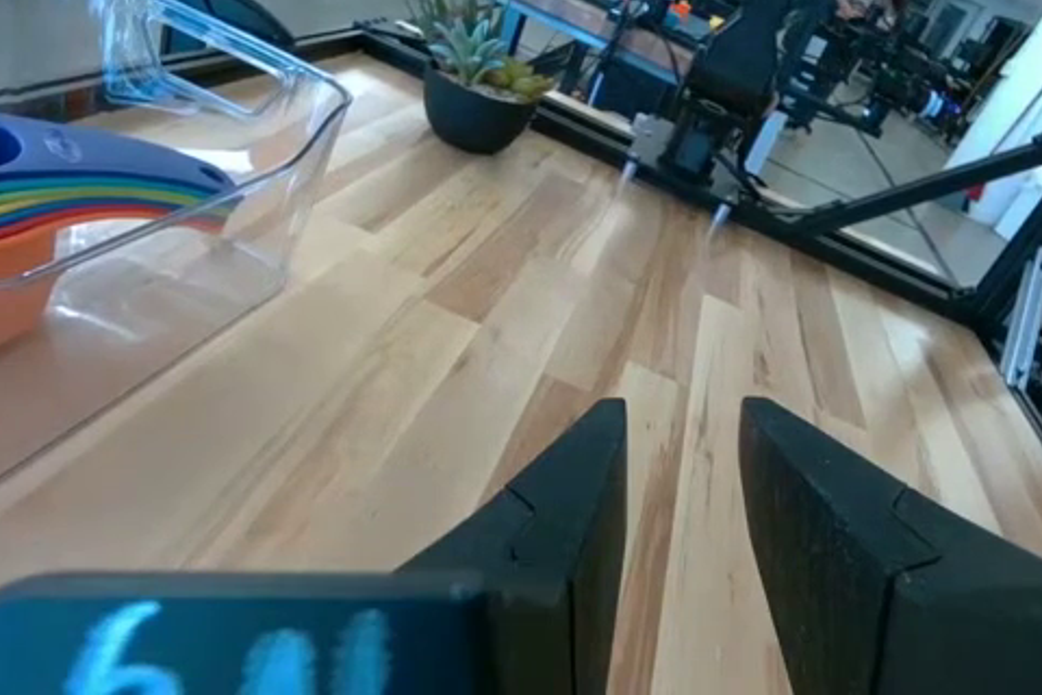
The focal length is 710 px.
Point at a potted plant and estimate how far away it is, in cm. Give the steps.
Position in the image: (485, 90)
Edges: (418, 16), (517, 134)
Apparent size = sqrt((517 - 418)^2 + (134 - 16)^2) = 154 px
True size ≈ 13.3 cm
Depth = focal length * true size / apparent size = 710 * 13.3 / 154 = 61.3 cm
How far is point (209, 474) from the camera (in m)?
0.265
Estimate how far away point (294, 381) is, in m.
0.320
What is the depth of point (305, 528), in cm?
26.2
